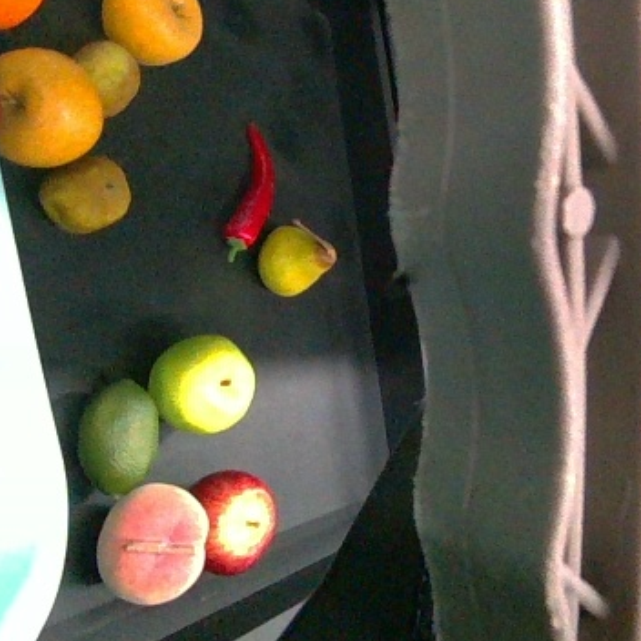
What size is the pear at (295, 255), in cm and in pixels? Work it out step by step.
Actual size ≈ 7.3 cm
Edges: (265, 285), (316, 235)
Apparent size = sqrt((316 - 265)^2 + (285 - 235)^2) = 71 px
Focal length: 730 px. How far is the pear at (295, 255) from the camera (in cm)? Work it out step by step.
Distance from the camera = focal length * actual size / apparent size = 730 * 7.3 / 71 = 75.1 cm
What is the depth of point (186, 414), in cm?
56.7
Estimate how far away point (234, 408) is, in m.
0.58
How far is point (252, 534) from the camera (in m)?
0.59
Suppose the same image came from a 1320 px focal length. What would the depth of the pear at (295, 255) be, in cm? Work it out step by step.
Distance from the camera = focal length * actual size / apparent size = 1320 * 7.3 / 71 = 135.7 cm
